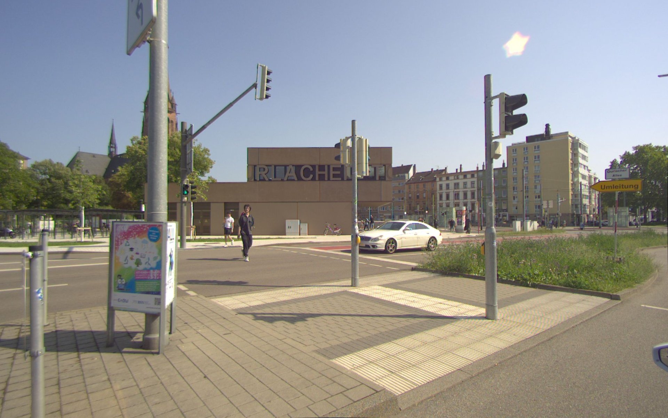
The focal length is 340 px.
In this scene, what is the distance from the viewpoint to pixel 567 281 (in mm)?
7084

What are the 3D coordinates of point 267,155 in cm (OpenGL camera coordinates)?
(-616, 474, -3037)

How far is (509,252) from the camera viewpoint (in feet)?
31.8

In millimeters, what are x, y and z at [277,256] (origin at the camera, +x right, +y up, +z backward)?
(-2083, -1519, -12020)

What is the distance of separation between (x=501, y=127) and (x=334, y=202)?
25.5 m

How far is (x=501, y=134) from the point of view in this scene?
16.1 feet

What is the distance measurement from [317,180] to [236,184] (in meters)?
7.18

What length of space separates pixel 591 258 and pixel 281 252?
9633 mm

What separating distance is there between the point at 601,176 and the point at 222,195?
26857 millimetres

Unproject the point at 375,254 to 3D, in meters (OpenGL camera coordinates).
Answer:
(1.49, -1.59, -13.20)

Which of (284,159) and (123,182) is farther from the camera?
(123,182)

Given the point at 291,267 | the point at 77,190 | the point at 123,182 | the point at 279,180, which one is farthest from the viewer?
the point at 123,182

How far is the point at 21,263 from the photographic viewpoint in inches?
383

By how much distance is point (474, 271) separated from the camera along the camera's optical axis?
8.60m

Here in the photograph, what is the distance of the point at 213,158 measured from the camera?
78.8 metres

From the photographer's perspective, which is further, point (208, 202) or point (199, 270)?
point (208, 202)

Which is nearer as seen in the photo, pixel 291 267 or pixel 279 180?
pixel 291 267

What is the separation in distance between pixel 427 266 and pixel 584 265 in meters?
3.91

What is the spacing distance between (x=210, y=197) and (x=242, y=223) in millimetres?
20274

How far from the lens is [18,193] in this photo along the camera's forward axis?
75.5 meters

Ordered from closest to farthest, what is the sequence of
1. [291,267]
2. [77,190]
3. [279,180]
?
[291,267], [77,190], [279,180]

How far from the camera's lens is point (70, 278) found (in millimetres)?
7708

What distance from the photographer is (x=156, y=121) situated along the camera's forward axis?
3.55 meters
